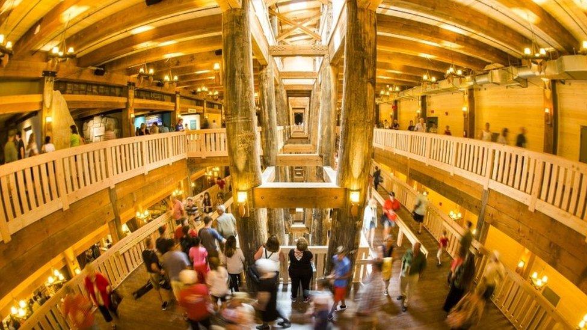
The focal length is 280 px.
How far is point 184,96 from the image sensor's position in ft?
61.6

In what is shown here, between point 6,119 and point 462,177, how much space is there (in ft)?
49.9

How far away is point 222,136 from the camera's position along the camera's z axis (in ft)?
36.2

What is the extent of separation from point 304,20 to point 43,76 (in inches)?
477

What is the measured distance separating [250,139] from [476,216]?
1235 centimetres

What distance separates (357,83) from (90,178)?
6.31 metres

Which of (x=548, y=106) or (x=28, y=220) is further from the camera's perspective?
(x=548, y=106)

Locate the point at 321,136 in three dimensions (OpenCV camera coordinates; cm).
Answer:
(101, -105, 1009)

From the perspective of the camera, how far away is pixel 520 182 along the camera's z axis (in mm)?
6172

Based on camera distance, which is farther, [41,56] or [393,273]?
[41,56]

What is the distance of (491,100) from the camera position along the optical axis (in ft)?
39.3

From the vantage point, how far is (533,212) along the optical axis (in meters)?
5.74

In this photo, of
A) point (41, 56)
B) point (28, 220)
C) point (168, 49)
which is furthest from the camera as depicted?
point (168, 49)

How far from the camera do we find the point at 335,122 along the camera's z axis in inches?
397

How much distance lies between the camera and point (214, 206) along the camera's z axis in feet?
46.8

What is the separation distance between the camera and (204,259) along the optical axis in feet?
16.9

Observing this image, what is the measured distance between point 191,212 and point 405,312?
7197mm

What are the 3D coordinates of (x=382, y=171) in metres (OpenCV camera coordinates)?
(4.80, 0.36, 14.97)

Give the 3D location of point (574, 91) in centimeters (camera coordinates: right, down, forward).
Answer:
(808, -211, 800)

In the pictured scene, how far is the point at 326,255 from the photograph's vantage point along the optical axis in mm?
6504

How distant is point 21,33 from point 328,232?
37.4 ft

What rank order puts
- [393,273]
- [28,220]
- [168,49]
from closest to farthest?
[28,220] → [393,273] → [168,49]
